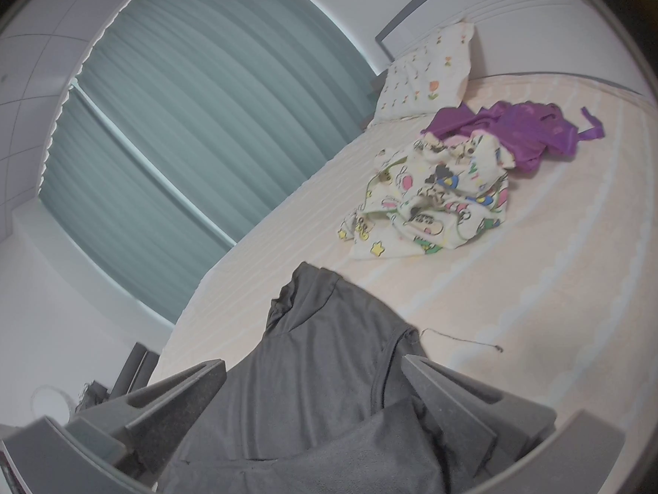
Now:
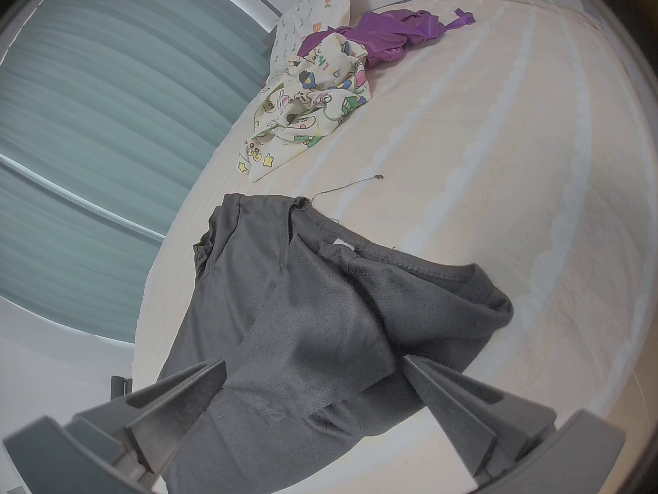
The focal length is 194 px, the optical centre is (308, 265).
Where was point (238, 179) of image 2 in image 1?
[332, 240]
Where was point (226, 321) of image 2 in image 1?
[292, 406]
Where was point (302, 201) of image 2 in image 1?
[412, 332]
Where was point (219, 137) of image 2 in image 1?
[311, 168]
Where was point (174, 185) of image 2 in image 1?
[256, 200]
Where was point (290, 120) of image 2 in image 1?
[413, 214]
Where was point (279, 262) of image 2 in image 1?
[371, 388]
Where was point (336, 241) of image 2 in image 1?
hidden
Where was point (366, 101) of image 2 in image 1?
[500, 224]
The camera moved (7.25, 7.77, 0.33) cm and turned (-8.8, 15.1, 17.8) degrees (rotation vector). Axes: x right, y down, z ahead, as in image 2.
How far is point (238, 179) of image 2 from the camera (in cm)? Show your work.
Match in image 1: (332, 240)
Lens distortion: too large to triangulate
Depth by eye ≈ 40.2 cm
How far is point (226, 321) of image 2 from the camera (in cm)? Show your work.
Match in image 1: (292, 406)
Lens distortion: too large to triangulate
Depth by eye ≈ 22.0 cm
